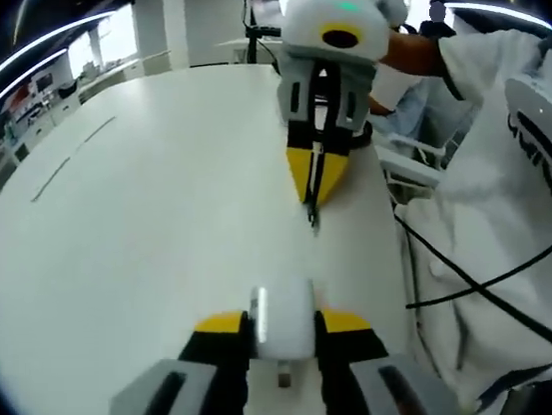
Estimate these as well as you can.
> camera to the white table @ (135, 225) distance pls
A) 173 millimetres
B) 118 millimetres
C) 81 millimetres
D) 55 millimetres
A)
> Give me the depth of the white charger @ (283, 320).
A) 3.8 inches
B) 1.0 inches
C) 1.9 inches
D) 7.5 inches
A)
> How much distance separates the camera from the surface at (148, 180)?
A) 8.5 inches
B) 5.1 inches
A)
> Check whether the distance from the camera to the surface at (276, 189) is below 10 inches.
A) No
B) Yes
B)
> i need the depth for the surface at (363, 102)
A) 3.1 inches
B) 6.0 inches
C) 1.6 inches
B)
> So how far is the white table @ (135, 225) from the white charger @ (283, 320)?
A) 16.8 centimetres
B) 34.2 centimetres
A)
